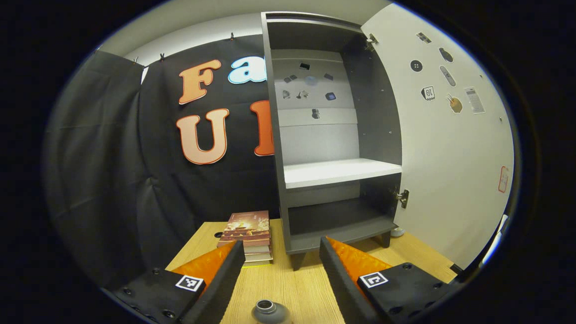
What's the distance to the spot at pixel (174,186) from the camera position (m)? approximately 0.813 meters
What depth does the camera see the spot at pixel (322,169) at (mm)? approximately 467 millimeters
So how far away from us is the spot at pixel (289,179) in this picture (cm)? approximately 36.9 centimeters
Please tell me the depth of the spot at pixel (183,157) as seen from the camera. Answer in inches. approximately 31.0 inches
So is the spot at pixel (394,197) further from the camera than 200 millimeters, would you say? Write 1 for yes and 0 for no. 1
